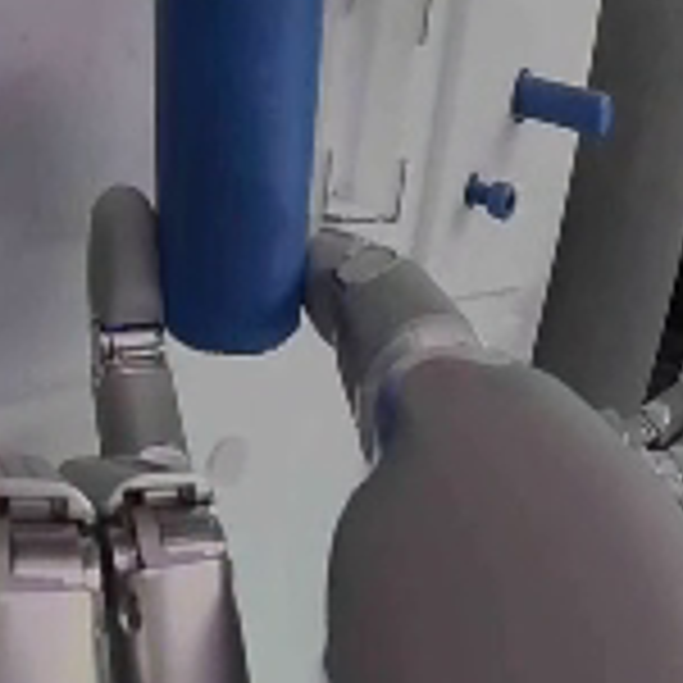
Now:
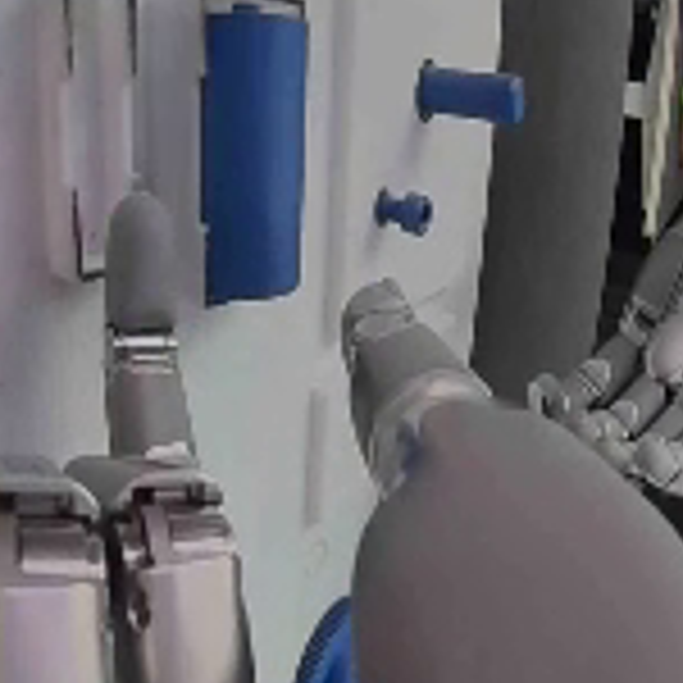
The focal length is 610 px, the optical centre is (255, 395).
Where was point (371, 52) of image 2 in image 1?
[477, 49]
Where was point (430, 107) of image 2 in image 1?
[523, 110]
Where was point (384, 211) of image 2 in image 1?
[473, 194]
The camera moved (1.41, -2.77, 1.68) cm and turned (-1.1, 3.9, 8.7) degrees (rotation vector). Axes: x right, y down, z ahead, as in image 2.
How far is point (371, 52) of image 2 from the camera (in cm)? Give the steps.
Same point in image 1: (477, 49)
Lens distortion: too large to triangulate
Estimated depth ≈ 20.4 cm
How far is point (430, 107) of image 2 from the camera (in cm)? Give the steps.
Same point in image 1: (523, 110)
Lens distortion: too large to triangulate
Estimated depth ≈ 22.9 cm
